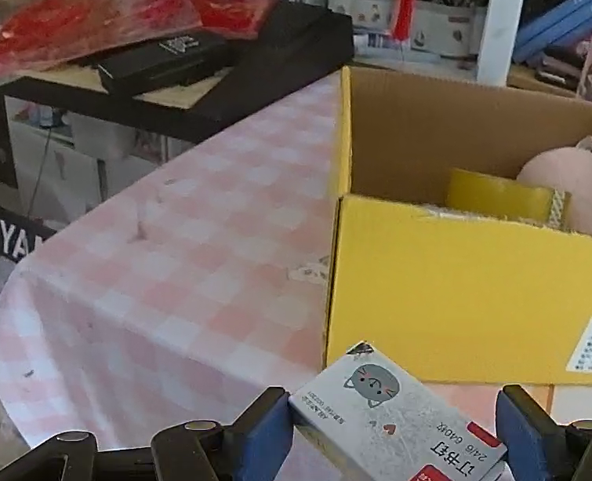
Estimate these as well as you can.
Input: Tell me if the yellow box near (522, 297) is nearer to the camera than 20 inches.
Output: yes
Input: Give me the depth of the pink checked worktop near (177, 266).
Output: 16.0 inches
Input: How far into the scene is pixel (321, 317), counting from the camera?
Output: 14.6 inches
Input: How far back from the lens is pixel (576, 318)?
Output: 11.4 inches
Input: Which object has the greater depth, pixel (488, 459) or pixel (16, 226)?
Output: pixel (16, 226)
Input: What is the depth value of pixel (179, 474)?
Output: 3.4 inches
Input: Which one is farther, camera-wise: pixel (339, 60) or pixel (256, 454)?
Output: pixel (339, 60)
Input: dist the pink checked worktop near (177, 266) to pixel (488, 459)?
Output: 12.5 inches
